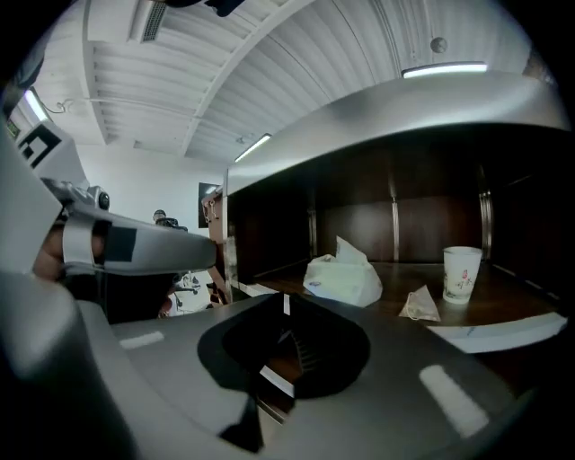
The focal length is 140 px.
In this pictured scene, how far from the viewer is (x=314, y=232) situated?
636 millimetres

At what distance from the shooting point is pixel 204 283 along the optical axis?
6.850 ft

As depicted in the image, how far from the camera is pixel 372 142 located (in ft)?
0.394

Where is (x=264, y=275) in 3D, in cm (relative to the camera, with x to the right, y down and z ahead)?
(-6.0, 14.5, 39.5)

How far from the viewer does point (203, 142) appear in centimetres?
238.5

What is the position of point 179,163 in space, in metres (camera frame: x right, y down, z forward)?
(-2.334, -1.408, 2.405)

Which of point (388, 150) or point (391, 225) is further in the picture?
point (391, 225)

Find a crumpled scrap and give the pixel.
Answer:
(420, 304)

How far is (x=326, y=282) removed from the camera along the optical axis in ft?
0.801

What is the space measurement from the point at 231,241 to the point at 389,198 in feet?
1.696

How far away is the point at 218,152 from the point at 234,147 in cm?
44.5

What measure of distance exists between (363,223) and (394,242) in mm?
138

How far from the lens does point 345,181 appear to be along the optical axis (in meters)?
0.256

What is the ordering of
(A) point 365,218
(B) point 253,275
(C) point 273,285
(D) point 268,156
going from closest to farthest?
(D) point 268,156, (C) point 273,285, (B) point 253,275, (A) point 365,218

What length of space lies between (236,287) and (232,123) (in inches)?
109.18

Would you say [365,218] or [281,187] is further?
[365,218]

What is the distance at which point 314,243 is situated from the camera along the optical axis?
0.634 meters

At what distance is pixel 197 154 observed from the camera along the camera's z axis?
8.846ft

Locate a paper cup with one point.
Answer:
(463, 272)
